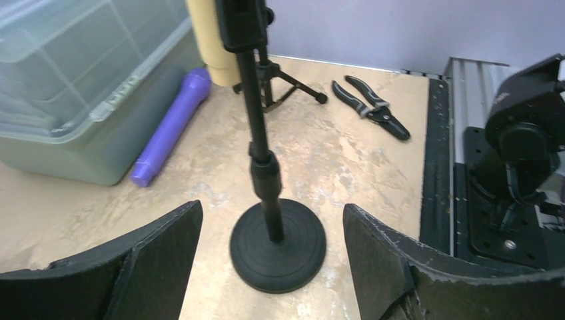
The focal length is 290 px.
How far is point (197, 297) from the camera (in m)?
0.299
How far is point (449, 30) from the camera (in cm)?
51.1
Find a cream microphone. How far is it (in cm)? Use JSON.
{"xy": [218, 59], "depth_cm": 19.9}
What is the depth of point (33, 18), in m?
0.272
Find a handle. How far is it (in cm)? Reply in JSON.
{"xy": [344, 96], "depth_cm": 48.3}
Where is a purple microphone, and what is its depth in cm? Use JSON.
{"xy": [196, 83], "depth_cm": 48.0}
